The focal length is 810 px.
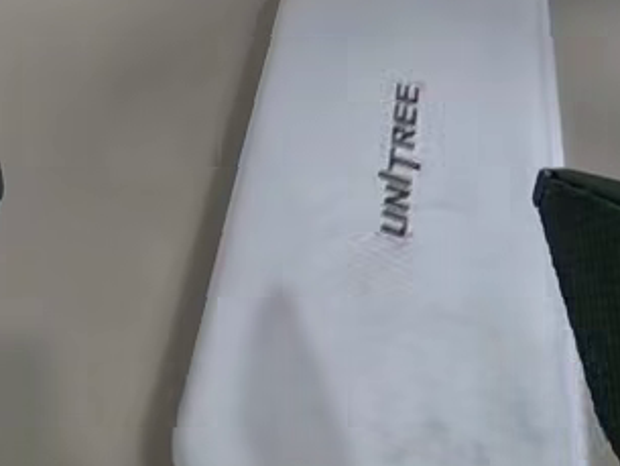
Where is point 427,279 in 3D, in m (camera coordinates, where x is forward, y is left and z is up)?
(0.185, -0.026, -0.010)

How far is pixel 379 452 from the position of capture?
0.542ft

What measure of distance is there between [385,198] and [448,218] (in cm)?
1.5

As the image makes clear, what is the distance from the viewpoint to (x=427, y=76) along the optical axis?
8.68 inches

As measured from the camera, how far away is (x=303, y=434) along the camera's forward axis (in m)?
0.17

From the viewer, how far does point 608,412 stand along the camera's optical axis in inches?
3.59

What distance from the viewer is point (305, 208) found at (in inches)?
7.67

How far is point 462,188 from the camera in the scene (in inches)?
7.85

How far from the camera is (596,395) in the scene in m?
0.10

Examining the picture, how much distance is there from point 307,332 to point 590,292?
0.295 ft

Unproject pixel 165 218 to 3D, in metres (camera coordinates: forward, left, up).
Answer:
(0.228, 0.042, 0.004)

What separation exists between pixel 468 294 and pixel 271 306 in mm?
43

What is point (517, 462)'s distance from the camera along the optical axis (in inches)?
6.47

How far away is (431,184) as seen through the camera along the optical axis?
0.656 ft

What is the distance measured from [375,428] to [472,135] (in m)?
0.08

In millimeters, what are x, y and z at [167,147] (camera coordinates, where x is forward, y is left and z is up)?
(244, 44, 27)

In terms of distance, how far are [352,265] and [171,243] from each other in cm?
6.1
